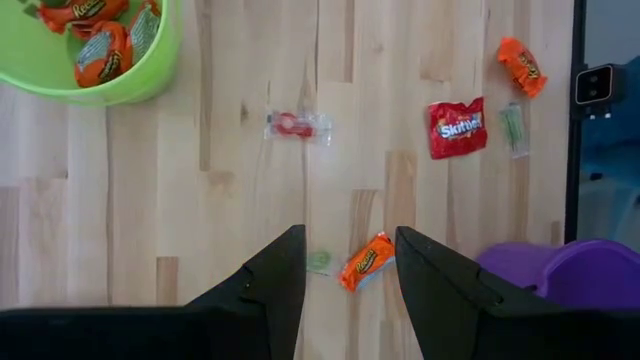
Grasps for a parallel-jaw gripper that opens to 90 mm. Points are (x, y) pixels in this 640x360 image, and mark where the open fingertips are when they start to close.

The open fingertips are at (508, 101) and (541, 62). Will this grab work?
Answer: Yes

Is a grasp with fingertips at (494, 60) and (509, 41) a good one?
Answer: No

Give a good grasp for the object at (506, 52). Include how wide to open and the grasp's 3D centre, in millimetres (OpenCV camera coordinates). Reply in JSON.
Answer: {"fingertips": [[497, 91], [539, 51]], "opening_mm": 86, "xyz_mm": [261, -149, 428]}

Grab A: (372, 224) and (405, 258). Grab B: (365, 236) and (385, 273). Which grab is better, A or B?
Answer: B

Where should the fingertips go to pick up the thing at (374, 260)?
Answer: [[357, 235], [390, 276]]

